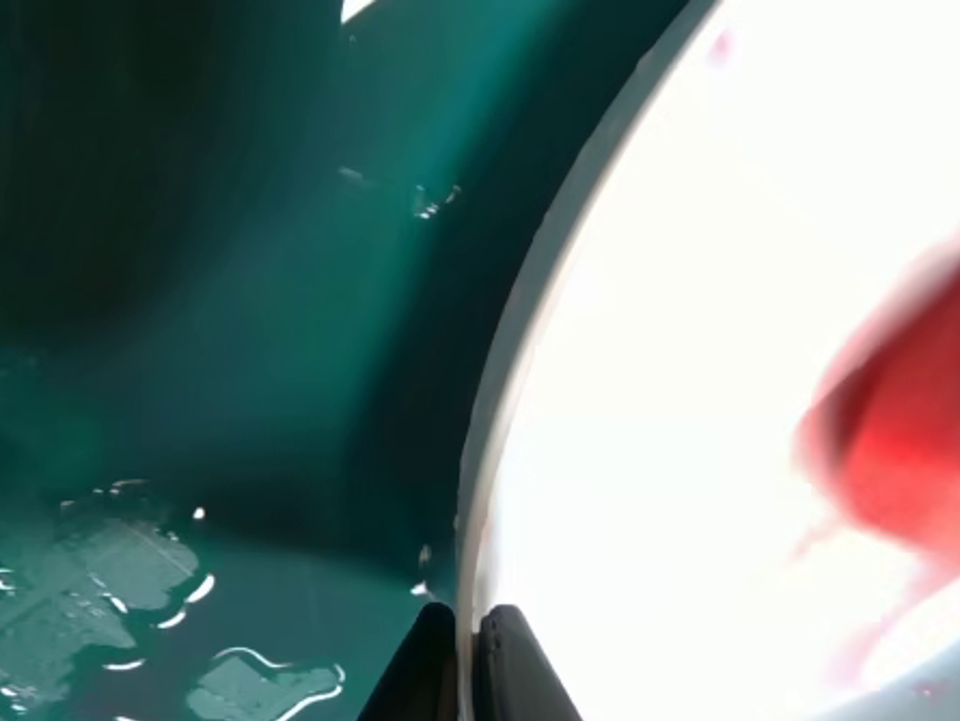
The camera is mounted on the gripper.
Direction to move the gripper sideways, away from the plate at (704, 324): left.
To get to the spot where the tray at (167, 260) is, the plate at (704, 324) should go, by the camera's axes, 6.2 cm left, 0.4 cm up and 2.3 cm back.
